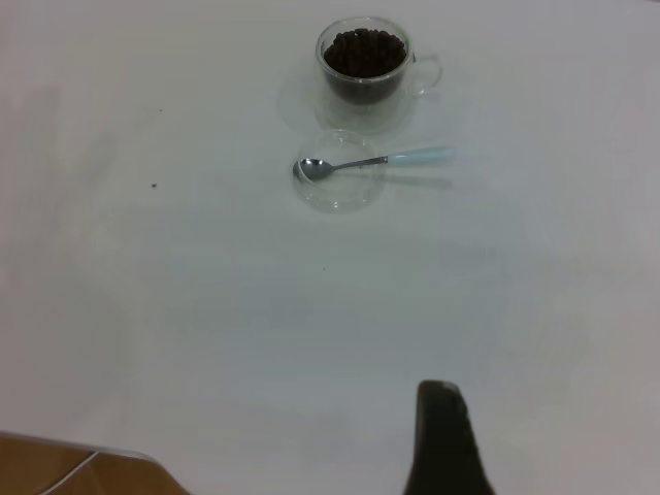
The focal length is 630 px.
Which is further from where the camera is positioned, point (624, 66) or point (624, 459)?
point (624, 66)

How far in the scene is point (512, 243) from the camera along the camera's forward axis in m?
0.545

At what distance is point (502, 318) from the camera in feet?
1.671

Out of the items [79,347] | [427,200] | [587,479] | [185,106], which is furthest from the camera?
[185,106]

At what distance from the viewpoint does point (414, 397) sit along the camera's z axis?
47.9cm

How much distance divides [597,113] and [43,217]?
53.6cm

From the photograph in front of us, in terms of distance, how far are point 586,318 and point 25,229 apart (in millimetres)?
492

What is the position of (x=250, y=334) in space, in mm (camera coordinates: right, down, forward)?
(-61, 67, 512)

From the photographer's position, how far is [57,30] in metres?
0.722

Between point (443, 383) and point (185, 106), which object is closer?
point (443, 383)

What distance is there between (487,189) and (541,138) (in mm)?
83

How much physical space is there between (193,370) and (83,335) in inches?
3.92

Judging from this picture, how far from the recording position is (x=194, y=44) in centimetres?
69.9

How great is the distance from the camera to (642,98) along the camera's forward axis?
626 mm

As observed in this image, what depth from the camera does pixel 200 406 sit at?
48.2 cm

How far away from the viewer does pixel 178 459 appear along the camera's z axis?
0.463 meters

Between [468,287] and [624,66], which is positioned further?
[624,66]

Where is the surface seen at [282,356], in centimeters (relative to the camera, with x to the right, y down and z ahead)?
(-3.4, 8.2, 50.0)

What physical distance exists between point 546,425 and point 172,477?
0.899ft

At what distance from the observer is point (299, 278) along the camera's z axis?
537mm

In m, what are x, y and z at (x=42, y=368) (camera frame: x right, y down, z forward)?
(-0.224, 0.092, 0.505)

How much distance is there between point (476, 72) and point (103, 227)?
15.88 inches

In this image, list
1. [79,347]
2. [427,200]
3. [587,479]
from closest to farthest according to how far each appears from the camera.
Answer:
[587,479] → [79,347] → [427,200]
